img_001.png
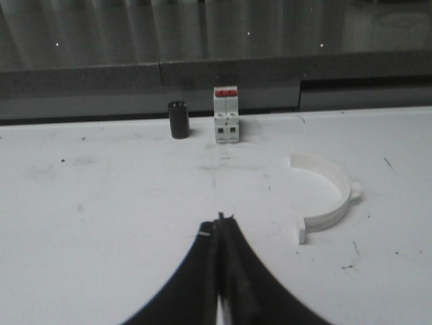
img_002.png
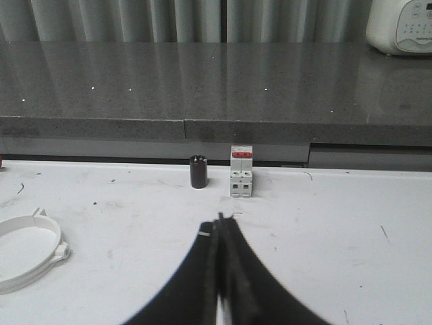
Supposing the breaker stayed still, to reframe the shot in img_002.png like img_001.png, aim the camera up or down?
down
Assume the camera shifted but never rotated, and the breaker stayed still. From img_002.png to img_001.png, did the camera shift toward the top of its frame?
no
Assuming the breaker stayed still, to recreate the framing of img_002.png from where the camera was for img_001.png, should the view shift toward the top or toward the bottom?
toward the top
